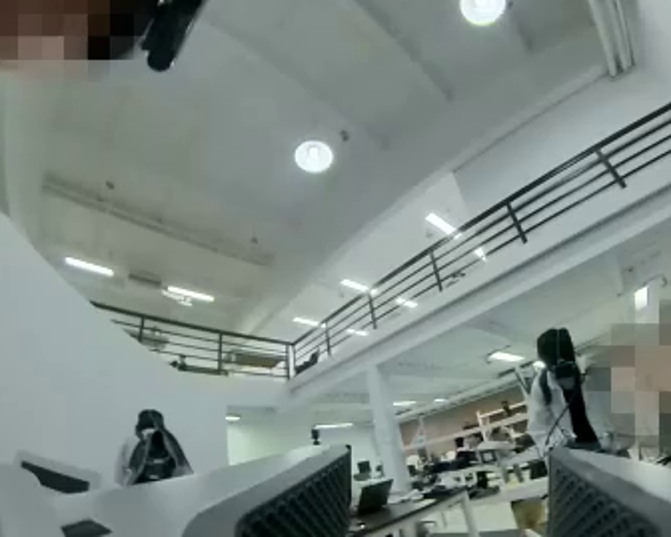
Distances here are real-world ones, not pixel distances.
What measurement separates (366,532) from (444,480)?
2098mm

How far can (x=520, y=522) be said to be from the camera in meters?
2.006

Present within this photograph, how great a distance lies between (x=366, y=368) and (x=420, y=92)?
13.387ft

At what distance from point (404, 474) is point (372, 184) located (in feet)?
14.619

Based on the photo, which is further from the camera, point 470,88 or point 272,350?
point 272,350

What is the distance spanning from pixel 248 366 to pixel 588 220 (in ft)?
19.300

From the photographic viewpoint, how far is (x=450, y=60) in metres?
3.614

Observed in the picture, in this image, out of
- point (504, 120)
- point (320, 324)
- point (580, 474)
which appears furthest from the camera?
point (320, 324)

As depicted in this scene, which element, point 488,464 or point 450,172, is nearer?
point 488,464

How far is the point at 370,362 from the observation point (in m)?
4.198

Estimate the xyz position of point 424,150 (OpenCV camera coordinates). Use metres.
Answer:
(1.270, -1.846, 4.410)

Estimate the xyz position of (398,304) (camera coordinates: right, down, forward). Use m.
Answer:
(0.845, 0.492, 4.083)

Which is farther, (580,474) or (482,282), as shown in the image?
(482,282)

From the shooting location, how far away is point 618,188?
207.9 centimetres

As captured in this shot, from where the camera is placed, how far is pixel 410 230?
462.9 cm

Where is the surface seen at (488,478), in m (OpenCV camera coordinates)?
(1.538, 2.336, 2.548)

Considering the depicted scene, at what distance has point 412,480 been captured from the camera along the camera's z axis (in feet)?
10.785

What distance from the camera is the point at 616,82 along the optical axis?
246.6cm

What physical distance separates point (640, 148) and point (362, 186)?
4164mm

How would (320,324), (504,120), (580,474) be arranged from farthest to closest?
(320,324) → (504,120) → (580,474)

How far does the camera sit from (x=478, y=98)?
386.9cm

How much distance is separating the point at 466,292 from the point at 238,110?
13.193 feet

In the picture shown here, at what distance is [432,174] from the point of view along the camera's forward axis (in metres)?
4.208
